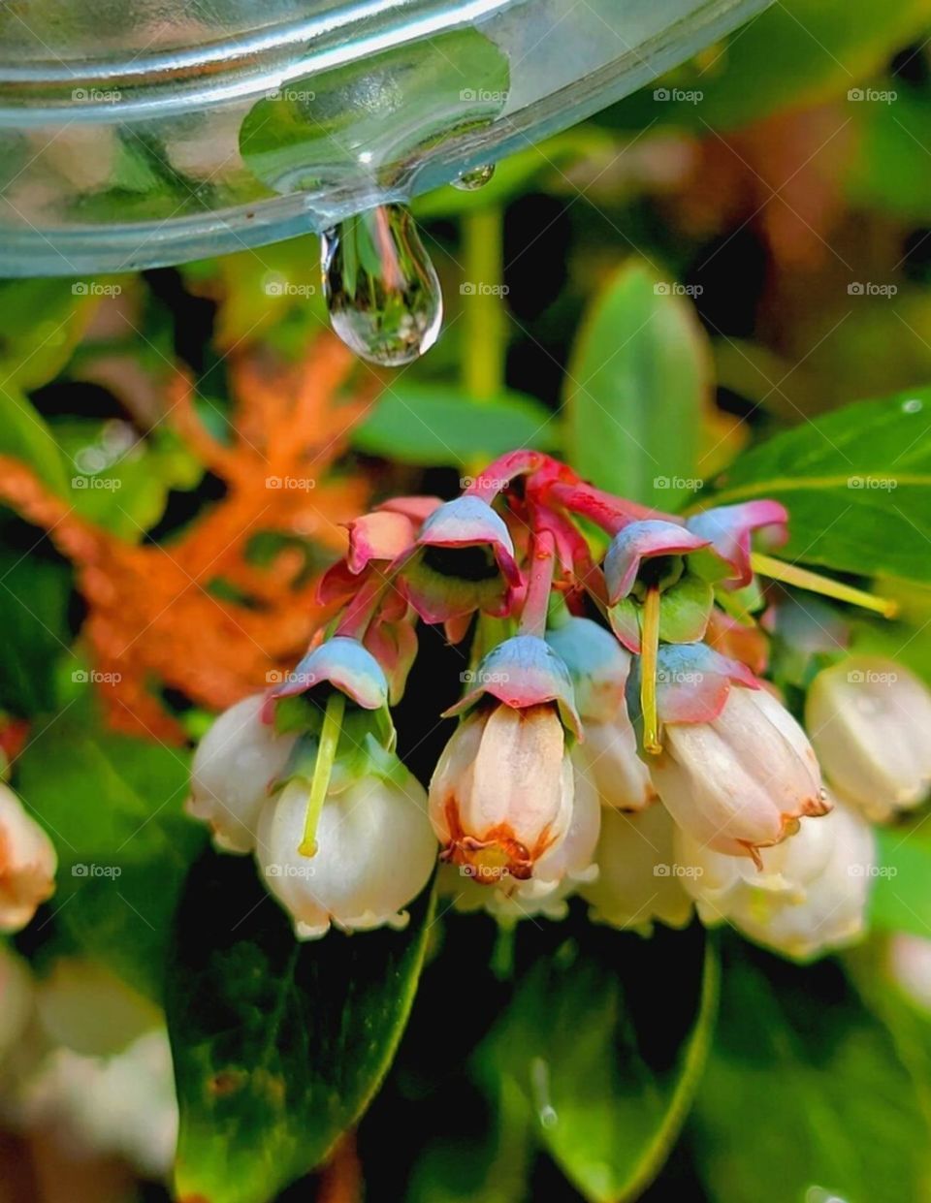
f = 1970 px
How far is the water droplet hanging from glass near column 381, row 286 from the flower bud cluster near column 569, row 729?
Around 23 mm, point to point.
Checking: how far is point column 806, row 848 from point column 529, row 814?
Looks like 15 mm.
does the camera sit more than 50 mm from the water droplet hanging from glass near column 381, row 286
Yes.
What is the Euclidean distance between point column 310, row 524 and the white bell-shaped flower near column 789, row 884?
Straight line: 45 mm.
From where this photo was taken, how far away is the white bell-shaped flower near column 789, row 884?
Maybe 79 mm.
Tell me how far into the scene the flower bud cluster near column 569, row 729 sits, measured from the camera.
The flower bud cluster near column 569, row 729 sits about 72 mm away.
